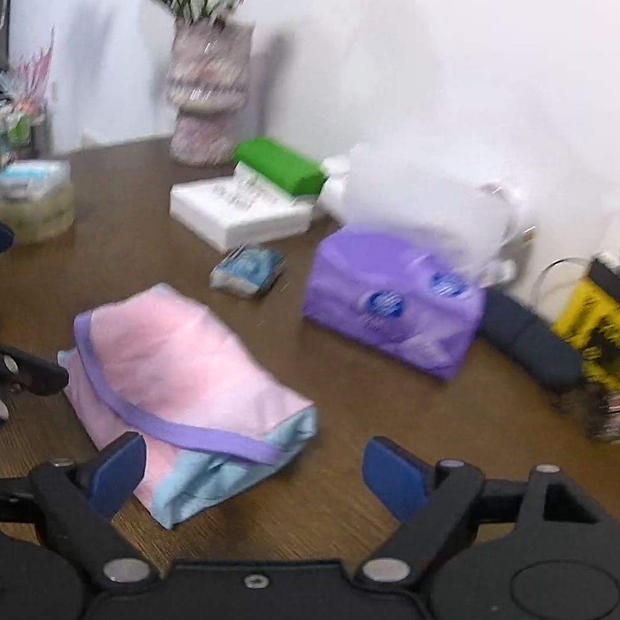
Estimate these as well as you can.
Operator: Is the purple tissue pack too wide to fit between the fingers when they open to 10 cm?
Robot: No
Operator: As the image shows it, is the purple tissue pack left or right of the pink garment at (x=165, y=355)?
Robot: Right
